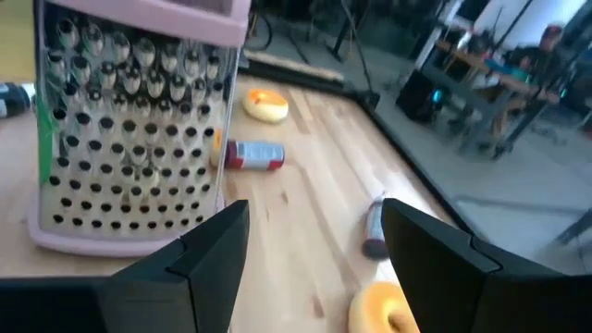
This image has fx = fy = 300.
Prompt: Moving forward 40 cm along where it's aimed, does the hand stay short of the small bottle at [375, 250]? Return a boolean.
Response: false

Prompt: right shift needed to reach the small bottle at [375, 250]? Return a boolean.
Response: true

